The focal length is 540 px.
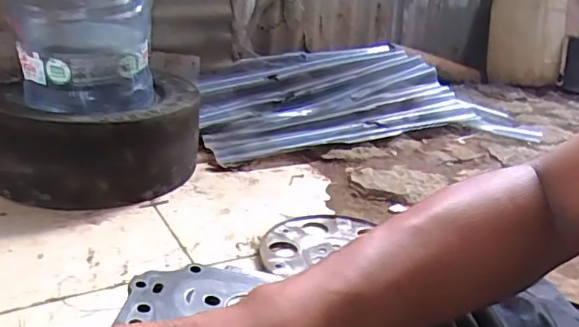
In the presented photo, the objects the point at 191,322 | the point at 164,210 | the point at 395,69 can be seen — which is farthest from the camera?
the point at 395,69

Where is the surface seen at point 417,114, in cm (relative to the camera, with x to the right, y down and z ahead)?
(37.1, -14.2, 156.7)

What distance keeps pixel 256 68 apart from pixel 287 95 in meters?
0.118

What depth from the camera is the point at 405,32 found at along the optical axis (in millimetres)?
2109

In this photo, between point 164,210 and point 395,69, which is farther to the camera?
point 395,69

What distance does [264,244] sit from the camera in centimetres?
92.2

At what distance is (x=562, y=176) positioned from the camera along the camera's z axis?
0.375 metres

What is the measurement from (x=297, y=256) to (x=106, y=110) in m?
0.482

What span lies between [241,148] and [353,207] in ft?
1.117

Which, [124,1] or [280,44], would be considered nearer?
[124,1]

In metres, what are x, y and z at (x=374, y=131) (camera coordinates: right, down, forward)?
(0.227, -0.084, 1.440)

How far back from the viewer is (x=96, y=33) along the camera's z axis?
1.019 metres

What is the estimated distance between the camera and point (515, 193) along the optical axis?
379mm

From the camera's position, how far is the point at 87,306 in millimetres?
730

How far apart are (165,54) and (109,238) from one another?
2.012 feet

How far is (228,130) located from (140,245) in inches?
21.23

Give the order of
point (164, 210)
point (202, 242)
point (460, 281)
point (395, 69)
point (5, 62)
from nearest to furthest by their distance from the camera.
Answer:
1. point (460, 281)
2. point (202, 242)
3. point (164, 210)
4. point (5, 62)
5. point (395, 69)

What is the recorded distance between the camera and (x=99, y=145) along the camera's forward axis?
3.107 feet

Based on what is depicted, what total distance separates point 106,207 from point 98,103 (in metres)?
0.206

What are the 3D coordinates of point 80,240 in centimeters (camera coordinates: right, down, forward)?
(-34.5, 12.6, 88.6)

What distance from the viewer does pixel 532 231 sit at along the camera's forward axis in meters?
0.375

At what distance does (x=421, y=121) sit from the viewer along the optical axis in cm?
153.3
